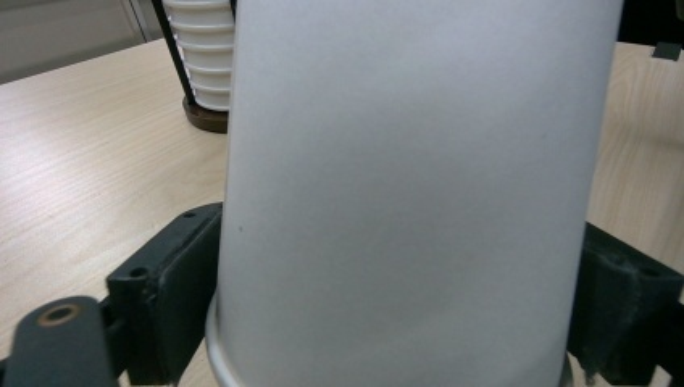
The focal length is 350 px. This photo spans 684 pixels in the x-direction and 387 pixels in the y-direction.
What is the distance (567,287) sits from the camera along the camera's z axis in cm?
6.3

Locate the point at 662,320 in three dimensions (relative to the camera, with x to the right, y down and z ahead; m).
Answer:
(0.056, 0.022, 0.061)

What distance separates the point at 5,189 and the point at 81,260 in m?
0.113

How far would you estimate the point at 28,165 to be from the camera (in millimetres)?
261

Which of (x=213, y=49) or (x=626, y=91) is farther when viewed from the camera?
(x=626, y=91)

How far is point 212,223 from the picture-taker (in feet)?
0.265

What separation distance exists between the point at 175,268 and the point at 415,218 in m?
0.047

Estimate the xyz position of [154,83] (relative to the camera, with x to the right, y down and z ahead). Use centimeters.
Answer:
(-20.0, -11.8, 37.0)

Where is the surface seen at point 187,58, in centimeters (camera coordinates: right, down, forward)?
(-11.6, -10.2, 26.2)

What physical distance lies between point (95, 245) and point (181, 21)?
6.22 inches

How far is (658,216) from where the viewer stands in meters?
0.187

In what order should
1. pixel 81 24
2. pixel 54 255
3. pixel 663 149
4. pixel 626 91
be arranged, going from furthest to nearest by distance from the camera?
pixel 81 24, pixel 626 91, pixel 663 149, pixel 54 255

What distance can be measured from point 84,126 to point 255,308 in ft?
1.085

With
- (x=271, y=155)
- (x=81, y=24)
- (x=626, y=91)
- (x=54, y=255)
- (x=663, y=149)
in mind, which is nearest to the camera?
(x=271, y=155)

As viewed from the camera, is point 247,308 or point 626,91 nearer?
point 247,308

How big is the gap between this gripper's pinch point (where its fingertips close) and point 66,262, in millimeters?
174

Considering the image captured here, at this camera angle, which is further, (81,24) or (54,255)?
(81,24)

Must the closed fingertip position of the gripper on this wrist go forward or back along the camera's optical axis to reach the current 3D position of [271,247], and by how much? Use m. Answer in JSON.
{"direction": "back", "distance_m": 0.055}

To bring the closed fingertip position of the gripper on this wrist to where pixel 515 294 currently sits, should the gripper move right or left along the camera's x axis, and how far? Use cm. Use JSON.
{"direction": "right", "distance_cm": 1.8}

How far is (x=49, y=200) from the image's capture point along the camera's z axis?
0.743 feet

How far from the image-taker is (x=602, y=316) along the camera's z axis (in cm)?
6.6

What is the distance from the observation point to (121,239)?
196 millimetres

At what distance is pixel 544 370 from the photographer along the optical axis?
0.202 feet

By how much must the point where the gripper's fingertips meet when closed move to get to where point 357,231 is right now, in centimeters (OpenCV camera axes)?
(-0.7, -0.2, -6.1)

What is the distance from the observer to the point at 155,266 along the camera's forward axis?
0.065m

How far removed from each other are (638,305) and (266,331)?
64 mm
